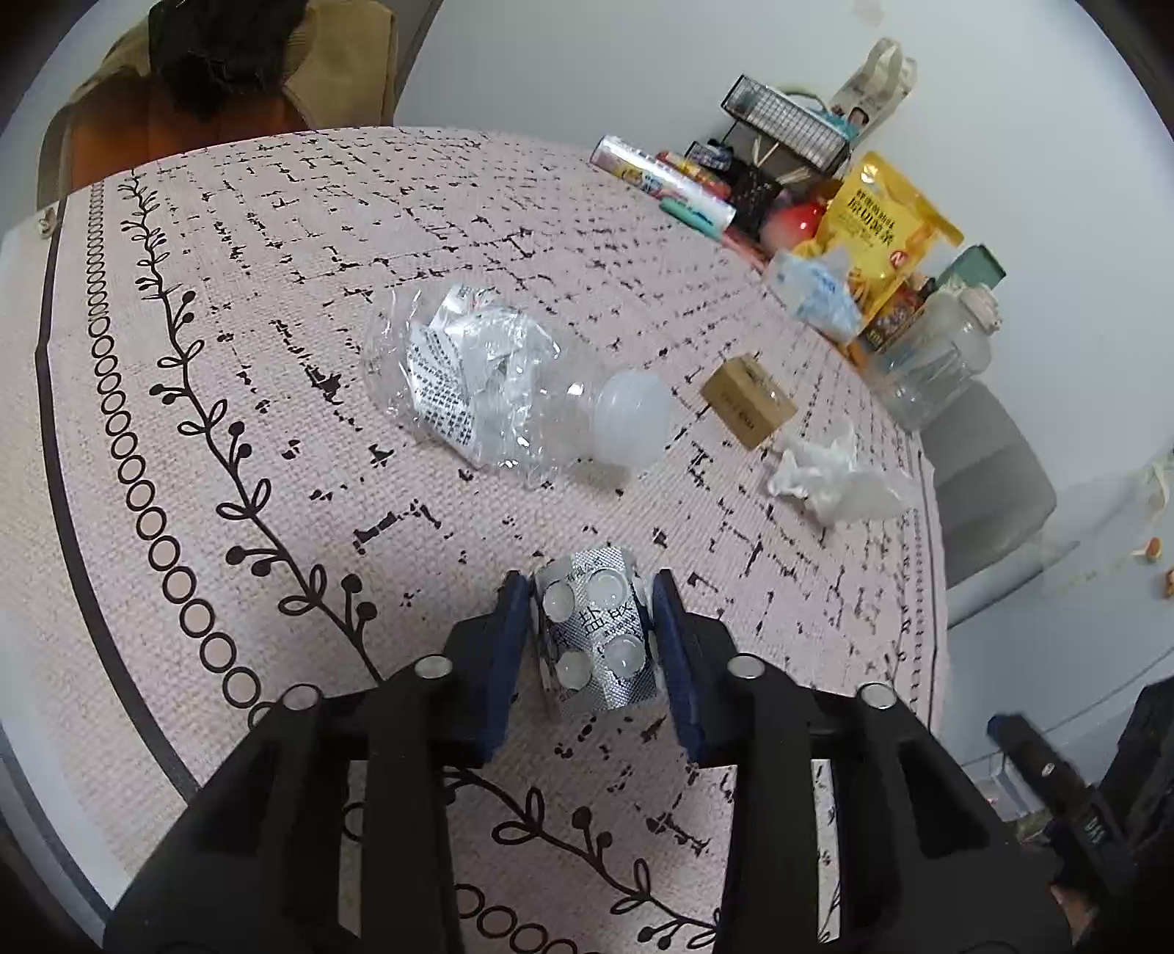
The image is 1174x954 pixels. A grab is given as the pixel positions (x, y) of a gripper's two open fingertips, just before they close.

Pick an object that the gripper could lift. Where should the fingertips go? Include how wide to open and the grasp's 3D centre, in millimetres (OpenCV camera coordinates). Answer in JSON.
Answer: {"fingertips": [[508, 412], [681, 473]], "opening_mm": 71, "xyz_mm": [6, -9, 160]}

